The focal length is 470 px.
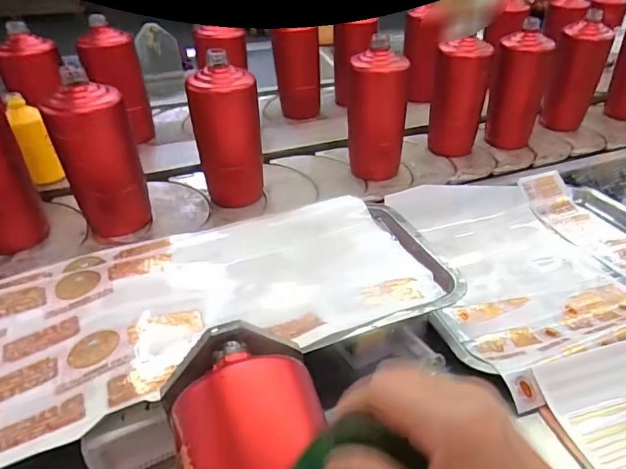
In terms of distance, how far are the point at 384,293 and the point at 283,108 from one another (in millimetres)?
544

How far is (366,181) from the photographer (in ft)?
2.276

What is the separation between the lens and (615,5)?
3.126 feet

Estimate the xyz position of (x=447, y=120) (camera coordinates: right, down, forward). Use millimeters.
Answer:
(211, -179, 717)

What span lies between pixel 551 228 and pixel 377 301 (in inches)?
12.09

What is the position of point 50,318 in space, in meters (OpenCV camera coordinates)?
(-0.238, 0.076, 0.449)

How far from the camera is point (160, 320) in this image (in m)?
0.428

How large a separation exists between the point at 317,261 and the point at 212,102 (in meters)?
0.235

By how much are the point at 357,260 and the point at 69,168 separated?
13.29 inches

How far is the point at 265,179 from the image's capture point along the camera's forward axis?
0.696 meters

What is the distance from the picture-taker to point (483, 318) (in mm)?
479

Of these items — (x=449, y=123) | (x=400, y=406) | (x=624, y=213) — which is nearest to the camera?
(x=400, y=406)

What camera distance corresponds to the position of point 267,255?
1.693 feet

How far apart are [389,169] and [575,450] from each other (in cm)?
43.3

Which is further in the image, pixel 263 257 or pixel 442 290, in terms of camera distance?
pixel 263 257

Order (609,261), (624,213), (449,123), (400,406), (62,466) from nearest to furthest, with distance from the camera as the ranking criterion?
1. (400,406)
2. (62,466)
3. (609,261)
4. (624,213)
5. (449,123)

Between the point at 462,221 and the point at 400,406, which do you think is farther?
the point at 462,221

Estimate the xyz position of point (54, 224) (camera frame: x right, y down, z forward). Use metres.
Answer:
(-0.330, -0.013, 0.632)

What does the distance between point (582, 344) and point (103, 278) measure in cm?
46.5

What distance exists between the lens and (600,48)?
709 mm

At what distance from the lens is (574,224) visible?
59.5 centimetres

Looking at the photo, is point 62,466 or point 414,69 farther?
point 414,69

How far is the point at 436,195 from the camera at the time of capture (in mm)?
594
